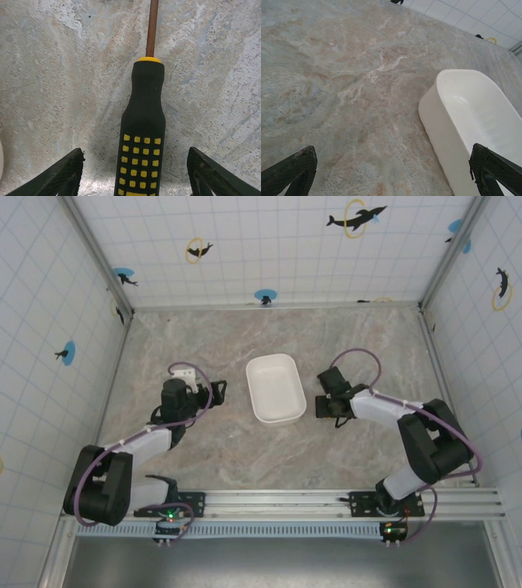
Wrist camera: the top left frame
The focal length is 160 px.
What's the distance between the gripper's fingertips and the screwdriver at x=142, y=135, in cm?
2.2 centimetres.
